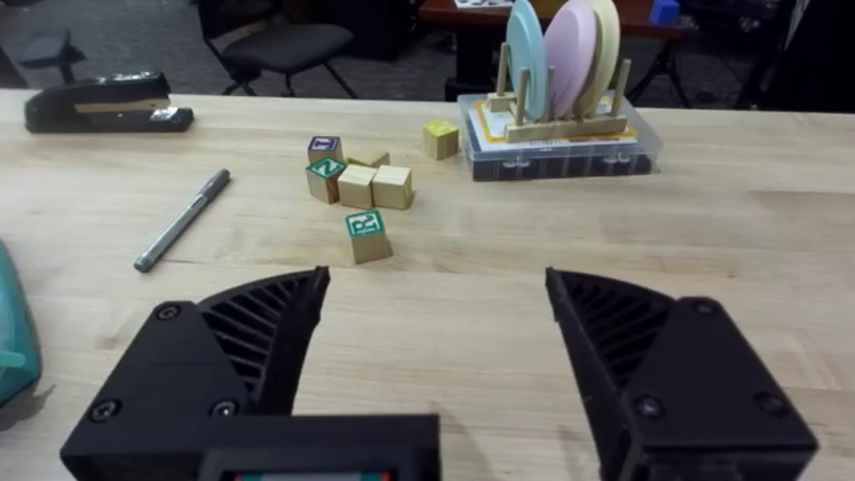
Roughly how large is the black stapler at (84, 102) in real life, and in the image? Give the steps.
Real size: about 16.1 cm
Endpoints: (25, 103), (168, 102)
Size in the image = sqrt((168 - 25)^2 + (103 - 102)^2) = 143 px
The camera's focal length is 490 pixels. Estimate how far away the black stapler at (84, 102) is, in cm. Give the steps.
Distance = focal length * real size / size in the image = 490 * 16.1 / 143 = 55.2 cm
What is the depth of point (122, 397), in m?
0.112
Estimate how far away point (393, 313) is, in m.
0.369
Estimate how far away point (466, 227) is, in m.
0.446
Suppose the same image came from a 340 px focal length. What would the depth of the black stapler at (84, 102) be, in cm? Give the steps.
Distance = focal length * real size / size in the image = 340 * 16.1 / 143 = 38.3 cm
